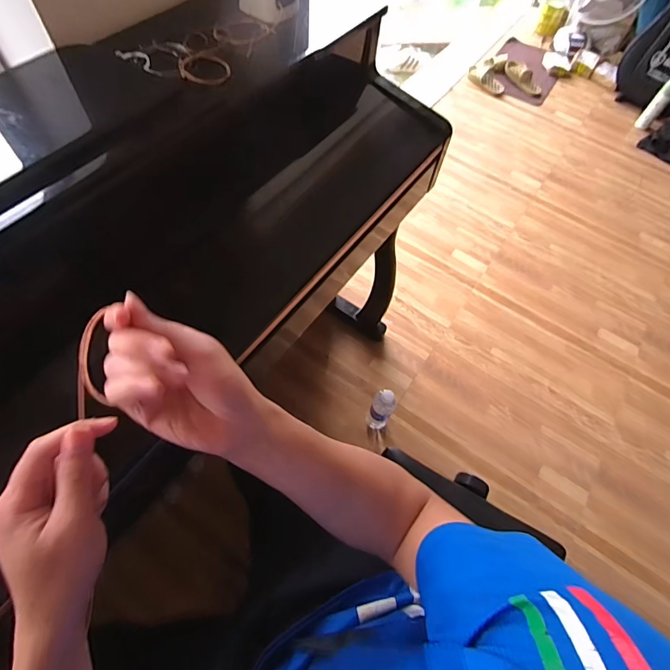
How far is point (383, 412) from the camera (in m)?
1.139
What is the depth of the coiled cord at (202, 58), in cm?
52.3
